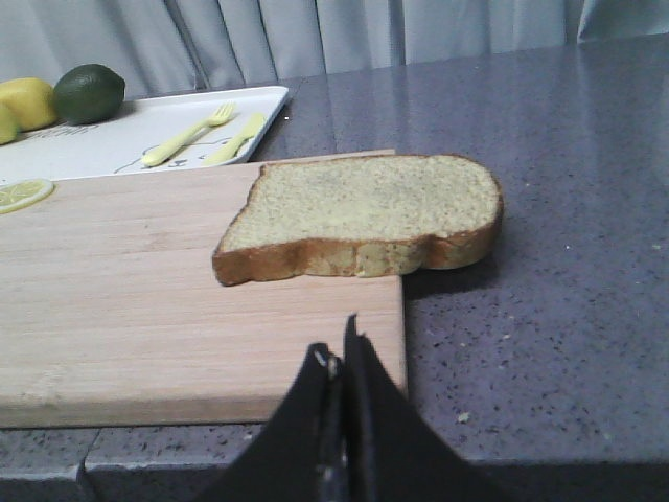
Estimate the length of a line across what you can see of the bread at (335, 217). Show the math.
Physical size ≈ 14.1 cm
Edge pixels: (231, 224), (502, 208)
Size in the image = √((502 − 231)² + (224 − 208)²) = 271 px
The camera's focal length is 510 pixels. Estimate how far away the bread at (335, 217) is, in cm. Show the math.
Depth = focal length × physical size / size in the image = 510 × 14.1 / 271 = 26.5 cm
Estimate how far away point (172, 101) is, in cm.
65.5
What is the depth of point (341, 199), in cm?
28.9
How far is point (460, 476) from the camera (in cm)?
6.6
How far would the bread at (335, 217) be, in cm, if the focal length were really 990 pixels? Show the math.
Depth = focal length × physical size / size in the image = 990 × 14.1 / 271 = 51.5 cm
